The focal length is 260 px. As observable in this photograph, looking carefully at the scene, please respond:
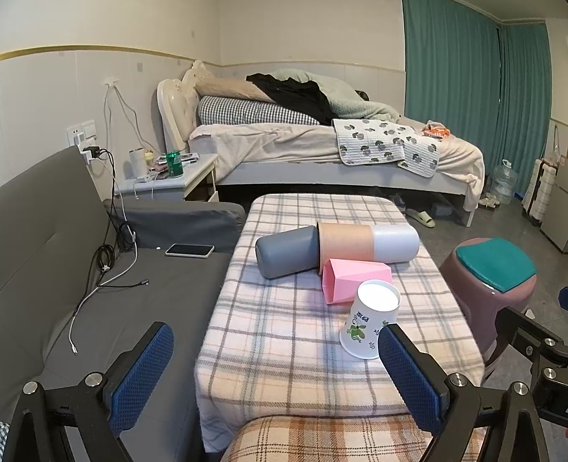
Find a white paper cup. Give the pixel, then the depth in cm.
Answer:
(369,320), 26.3 cm

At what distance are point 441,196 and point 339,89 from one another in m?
1.215

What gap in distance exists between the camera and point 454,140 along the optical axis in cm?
144.1

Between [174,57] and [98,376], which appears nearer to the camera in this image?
[98,376]

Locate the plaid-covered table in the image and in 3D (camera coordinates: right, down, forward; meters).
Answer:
(285, 343), at (0.002, 0.145, 0.311)

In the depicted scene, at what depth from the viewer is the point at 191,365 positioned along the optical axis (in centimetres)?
48.0

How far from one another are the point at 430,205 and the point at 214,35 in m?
2.709

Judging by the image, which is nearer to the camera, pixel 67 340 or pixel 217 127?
pixel 67 340

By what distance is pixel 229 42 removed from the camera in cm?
230.1

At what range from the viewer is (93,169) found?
2.799ft

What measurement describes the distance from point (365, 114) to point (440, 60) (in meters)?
1.921

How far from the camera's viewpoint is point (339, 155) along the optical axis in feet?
4.777

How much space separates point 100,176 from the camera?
903mm

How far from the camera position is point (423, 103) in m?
2.531

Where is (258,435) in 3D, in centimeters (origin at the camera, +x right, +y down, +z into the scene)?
(-2.3, 19.6, 19.1)

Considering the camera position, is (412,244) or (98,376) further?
(412,244)

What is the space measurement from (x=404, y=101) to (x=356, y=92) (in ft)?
3.343

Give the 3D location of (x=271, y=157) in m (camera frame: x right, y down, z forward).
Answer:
(-0.070, -0.434, 1.479)

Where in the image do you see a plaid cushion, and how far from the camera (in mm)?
(326, 461), 162 mm

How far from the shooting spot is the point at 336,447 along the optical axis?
0.584 feet

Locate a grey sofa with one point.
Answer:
[33,268]
